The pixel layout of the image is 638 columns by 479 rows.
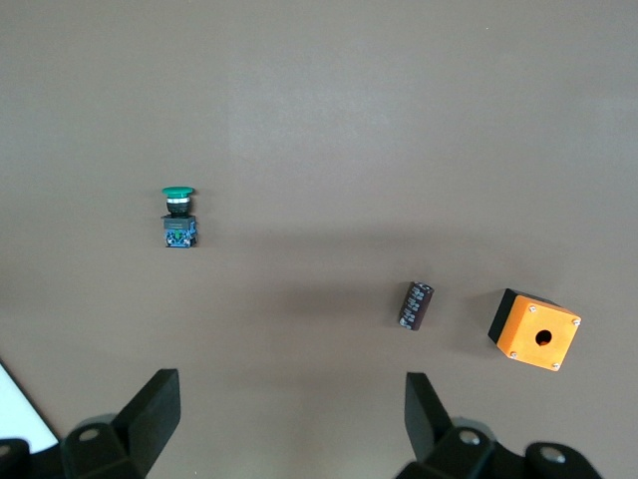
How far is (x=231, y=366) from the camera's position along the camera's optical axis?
570 mm

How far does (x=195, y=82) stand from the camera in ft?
1.626

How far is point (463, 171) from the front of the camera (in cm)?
51.0

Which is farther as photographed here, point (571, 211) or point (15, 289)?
point (15, 289)

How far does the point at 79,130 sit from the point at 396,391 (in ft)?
1.888

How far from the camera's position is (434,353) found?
56.0 cm

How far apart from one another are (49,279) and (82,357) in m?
0.125

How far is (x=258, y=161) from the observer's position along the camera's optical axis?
20.20 inches

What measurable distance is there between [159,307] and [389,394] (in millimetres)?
360

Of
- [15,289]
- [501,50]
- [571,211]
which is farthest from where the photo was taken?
[15,289]

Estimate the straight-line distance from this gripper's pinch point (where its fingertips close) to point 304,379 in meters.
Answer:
0.434

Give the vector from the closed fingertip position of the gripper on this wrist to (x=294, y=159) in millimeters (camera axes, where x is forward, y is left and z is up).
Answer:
(348, 25, 168)

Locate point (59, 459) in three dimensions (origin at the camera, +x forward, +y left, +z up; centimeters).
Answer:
(10.2, 7.0, -5.8)

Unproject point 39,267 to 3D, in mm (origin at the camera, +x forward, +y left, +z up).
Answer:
(546, 404, -38)

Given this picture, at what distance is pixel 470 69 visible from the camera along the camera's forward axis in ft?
1.595

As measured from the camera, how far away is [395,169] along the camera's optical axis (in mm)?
511

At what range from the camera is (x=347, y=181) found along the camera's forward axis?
1.691 ft

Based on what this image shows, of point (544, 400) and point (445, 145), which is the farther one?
point (544, 400)

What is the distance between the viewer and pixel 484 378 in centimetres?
56.7

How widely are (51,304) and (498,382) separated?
667 mm

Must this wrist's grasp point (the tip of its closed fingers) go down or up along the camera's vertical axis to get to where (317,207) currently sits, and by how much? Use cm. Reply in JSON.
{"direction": "up", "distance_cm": 10.6}

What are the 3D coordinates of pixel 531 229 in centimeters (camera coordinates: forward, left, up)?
(52.3, -28.7, 1.6)

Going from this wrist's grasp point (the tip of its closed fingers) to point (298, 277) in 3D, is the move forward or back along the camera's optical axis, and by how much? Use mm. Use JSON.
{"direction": "forward", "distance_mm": 378}

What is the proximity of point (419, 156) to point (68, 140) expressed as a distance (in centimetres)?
46.9

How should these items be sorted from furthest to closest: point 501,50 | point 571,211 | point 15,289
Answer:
point 15,289, point 571,211, point 501,50

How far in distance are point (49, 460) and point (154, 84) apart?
0.494m
